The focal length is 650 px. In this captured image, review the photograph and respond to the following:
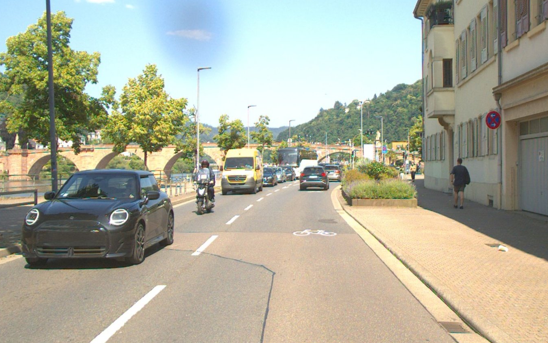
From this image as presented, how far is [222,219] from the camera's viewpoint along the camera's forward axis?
18769mm

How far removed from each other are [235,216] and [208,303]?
475 inches

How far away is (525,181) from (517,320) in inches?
581

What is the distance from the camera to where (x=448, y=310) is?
7022mm

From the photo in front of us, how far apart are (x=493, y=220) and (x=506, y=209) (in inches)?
125

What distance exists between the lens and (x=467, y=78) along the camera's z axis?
27119 millimetres

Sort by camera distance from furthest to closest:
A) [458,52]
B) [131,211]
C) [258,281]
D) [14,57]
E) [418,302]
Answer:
[14,57]
[458,52]
[131,211]
[258,281]
[418,302]

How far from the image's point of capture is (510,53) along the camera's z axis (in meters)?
20.0

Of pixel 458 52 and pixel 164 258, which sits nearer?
pixel 164 258

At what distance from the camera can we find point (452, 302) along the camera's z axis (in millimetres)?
7316

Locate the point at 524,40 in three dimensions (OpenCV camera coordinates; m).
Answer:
(7.31, -3.64, 18.70)

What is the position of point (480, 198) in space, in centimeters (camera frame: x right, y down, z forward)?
(787, 100, 2455)

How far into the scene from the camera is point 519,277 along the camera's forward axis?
863cm

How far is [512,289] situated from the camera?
7769mm

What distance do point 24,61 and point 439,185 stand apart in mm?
22241

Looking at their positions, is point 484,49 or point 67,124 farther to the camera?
point 67,124

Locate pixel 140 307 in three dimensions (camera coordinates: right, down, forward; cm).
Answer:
(-138, 134, 695)

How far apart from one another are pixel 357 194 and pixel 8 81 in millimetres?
18124

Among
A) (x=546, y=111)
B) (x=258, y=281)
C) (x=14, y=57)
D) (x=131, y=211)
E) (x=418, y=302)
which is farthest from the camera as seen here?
(x=14, y=57)

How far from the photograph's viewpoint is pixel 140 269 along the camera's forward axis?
9.61 meters

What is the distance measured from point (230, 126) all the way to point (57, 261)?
58189mm

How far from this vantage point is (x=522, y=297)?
7.30m

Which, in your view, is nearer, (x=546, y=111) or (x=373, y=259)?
(x=373, y=259)
